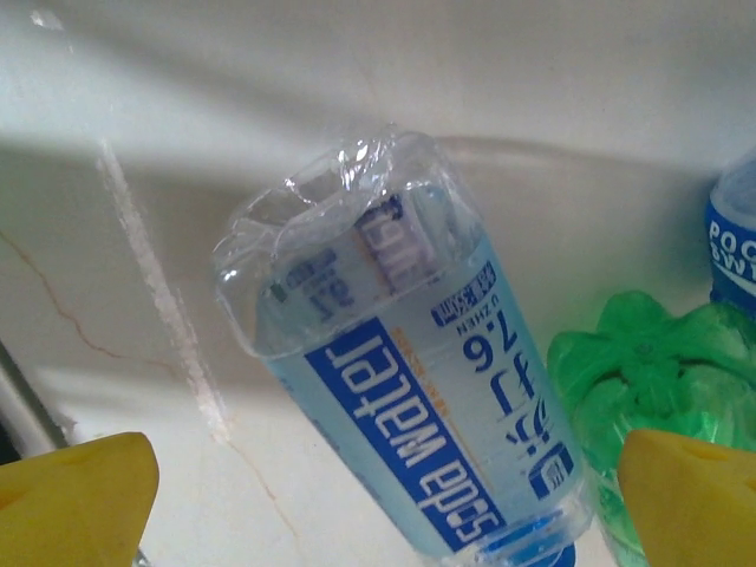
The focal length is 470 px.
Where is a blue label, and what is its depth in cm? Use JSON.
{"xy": [363, 369], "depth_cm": 8.9}
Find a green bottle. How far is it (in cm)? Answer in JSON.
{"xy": [652, 369], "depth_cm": 12.9}
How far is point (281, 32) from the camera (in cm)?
11.4
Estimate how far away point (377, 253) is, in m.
0.085
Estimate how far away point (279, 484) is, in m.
0.173
